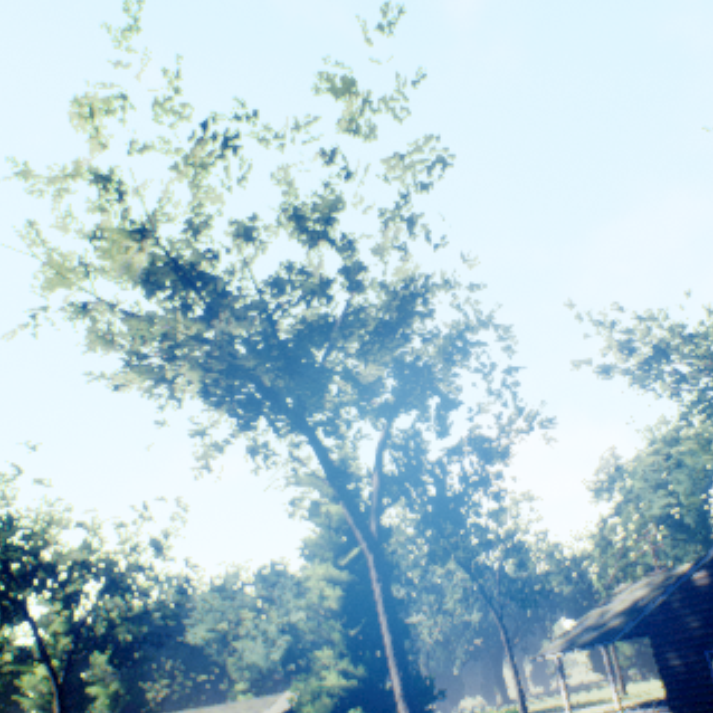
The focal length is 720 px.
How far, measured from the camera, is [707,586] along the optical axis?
2008 centimetres

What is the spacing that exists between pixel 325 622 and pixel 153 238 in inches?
843

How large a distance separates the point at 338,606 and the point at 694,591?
17366 mm

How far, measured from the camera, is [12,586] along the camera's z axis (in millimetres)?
41337

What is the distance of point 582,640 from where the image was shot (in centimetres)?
2447

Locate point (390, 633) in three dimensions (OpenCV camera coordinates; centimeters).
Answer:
(116, 839, 2127)

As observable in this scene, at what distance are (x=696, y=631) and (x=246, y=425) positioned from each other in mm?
16348

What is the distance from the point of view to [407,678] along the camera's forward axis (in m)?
20.7

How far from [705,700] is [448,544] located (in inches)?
1679

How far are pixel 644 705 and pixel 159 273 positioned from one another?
2058 inches

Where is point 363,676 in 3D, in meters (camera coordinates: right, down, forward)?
(0.54, 14.33, 31.65)

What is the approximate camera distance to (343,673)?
105 feet

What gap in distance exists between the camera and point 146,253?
73.6 feet

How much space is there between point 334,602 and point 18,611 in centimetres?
2166

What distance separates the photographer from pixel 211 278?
81.8 feet

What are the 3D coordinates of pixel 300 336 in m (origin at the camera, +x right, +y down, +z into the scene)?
(-1.33, -0.49, 20.10)

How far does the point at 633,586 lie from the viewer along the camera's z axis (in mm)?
27885

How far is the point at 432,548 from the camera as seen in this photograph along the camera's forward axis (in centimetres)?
6262
